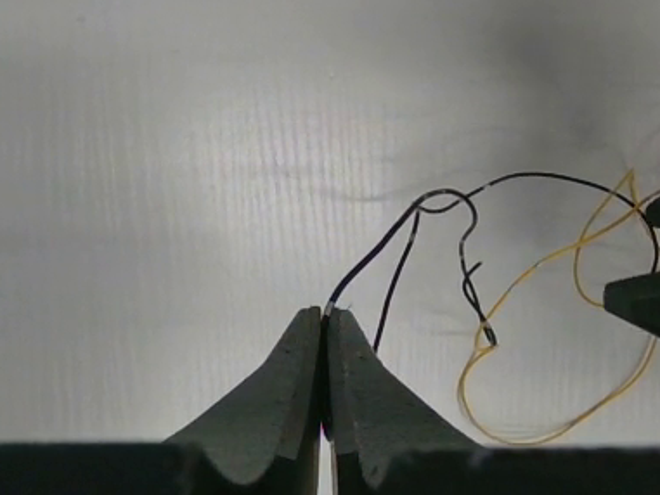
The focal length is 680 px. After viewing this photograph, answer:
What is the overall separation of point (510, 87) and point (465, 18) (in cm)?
3.6

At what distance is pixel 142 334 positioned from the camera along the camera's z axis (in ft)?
0.858

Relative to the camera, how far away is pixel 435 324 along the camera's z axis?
29.5 centimetres

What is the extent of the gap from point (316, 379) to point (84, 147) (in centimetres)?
18.3

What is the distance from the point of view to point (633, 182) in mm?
312

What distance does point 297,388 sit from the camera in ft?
0.308

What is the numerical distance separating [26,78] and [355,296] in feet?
0.501

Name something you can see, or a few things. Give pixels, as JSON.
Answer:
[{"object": "dark cable", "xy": [534, 175]}]

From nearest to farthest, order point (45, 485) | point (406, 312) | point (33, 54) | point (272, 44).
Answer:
1. point (45, 485)
2. point (33, 54)
3. point (272, 44)
4. point (406, 312)

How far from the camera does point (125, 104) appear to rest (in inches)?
9.80

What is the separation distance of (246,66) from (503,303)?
153 millimetres

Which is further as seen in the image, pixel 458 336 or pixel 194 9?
pixel 458 336

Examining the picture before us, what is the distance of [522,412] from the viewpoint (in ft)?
1.026

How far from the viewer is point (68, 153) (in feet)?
0.807

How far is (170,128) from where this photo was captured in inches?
10.02

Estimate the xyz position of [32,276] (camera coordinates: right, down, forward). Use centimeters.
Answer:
(-11.4, 1.1, 24.8)

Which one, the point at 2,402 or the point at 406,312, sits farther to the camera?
the point at 406,312

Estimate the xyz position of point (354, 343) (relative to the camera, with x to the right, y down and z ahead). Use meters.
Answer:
(0.003, 0.017, 0.116)
